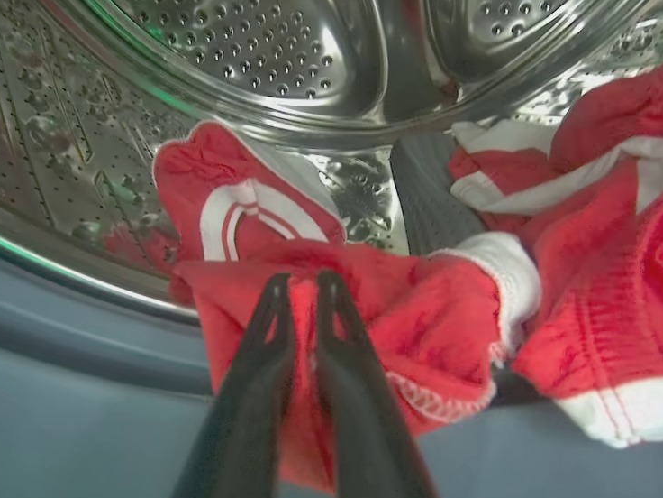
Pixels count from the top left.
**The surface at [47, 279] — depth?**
16 centimeters, roughly.

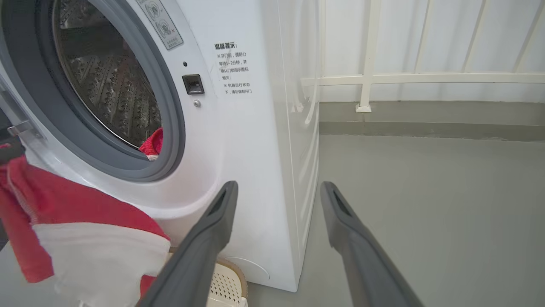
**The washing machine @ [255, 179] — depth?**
28 centimeters, roughly.

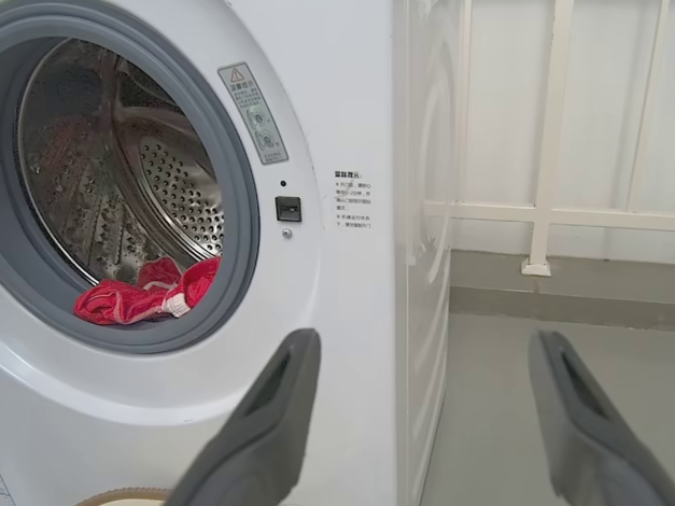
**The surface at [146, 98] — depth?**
91 centimeters, roughly.

